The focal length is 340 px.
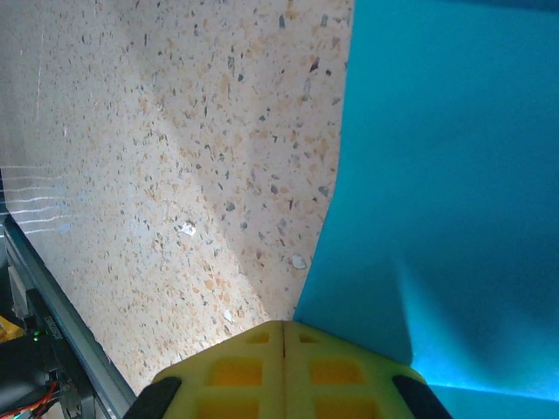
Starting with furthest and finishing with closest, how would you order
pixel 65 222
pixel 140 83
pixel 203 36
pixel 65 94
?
pixel 65 222 → pixel 65 94 → pixel 140 83 → pixel 203 36

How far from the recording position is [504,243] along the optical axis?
57 millimetres

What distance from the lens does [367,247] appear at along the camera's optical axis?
0.073 metres

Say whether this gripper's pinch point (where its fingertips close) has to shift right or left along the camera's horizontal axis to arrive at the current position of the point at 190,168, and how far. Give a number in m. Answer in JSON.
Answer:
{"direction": "left", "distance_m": 0.033}

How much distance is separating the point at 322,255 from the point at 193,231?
0.061 meters

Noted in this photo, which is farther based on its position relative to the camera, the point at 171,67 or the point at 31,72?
the point at 31,72

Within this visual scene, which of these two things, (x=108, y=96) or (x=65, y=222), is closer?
(x=108, y=96)

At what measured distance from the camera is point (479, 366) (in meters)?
0.063

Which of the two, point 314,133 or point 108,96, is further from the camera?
point 108,96

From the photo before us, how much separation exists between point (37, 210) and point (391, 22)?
1.205 feet

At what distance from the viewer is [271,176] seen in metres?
0.092

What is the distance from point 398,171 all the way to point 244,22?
0.059 metres

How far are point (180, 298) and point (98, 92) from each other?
0.372ft

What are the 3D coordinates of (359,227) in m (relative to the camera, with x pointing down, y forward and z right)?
(0.003, 0.073, 0.017)

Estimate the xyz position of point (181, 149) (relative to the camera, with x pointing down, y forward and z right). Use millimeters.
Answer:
(-23, 122, -36)

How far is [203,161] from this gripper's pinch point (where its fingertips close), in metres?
0.061

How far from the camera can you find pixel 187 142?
0.119m

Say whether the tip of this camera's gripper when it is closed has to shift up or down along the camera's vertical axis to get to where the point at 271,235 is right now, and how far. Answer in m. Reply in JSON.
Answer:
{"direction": "up", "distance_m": 0.028}

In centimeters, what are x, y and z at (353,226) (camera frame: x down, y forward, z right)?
(0.3, 7.4, 1.6)

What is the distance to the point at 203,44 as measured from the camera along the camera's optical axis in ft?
0.342

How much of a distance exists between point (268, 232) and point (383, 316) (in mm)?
38

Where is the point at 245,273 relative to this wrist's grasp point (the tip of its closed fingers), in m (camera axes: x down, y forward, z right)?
(-0.016, 0.013, -0.012)

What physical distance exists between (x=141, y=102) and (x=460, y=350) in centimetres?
13.8

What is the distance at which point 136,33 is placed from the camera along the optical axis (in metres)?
0.134

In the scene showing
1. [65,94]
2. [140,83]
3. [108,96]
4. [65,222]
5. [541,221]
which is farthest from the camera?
[65,222]

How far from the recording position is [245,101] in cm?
9.4

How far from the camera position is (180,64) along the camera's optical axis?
11.5 cm
